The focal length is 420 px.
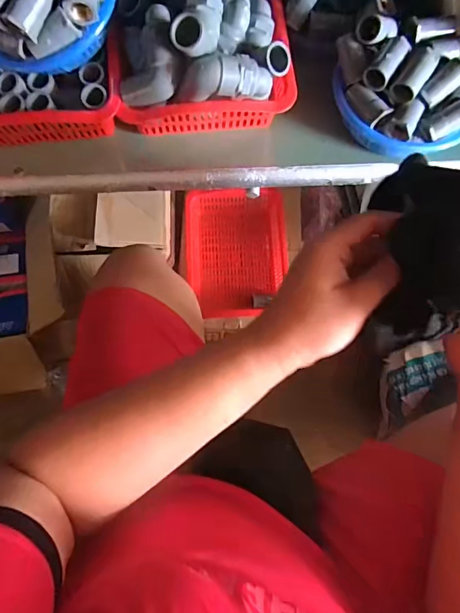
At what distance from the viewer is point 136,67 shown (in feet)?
1.493

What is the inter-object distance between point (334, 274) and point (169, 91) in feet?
0.935

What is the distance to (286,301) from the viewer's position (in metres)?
0.315

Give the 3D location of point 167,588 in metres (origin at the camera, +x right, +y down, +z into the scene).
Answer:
(-0.034, 0.151, 0.230)

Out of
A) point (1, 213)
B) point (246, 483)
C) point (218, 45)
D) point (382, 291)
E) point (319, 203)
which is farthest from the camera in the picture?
point (319, 203)

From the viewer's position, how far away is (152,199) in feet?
2.786

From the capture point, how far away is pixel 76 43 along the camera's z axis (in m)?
0.410

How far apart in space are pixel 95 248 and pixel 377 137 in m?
0.558

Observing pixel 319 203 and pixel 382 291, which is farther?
pixel 319 203

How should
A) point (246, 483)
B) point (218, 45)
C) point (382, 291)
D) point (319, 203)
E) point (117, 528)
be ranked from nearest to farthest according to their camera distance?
1. point (382, 291)
2. point (117, 528)
3. point (218, 45)
4. point (246, 483)
5. point (319, 203)

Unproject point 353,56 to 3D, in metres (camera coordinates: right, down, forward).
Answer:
(0.137, -0.277, 0.458)

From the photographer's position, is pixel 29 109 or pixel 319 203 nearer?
pixel 29 109

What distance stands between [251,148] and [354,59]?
15.6cm

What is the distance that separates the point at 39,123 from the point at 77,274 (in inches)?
15.66

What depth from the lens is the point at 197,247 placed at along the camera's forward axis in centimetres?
91.5

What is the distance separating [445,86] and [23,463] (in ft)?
1.803

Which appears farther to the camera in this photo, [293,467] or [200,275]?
[200,275]

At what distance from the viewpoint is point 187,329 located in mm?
570

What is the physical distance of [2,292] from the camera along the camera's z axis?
84.8 centimetres

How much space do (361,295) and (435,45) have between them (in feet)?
1.166

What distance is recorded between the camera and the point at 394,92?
45.4cm

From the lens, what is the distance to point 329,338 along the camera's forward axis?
0.312m

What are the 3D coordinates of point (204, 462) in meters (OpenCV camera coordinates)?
(-0.031, 0.184, 0.505)
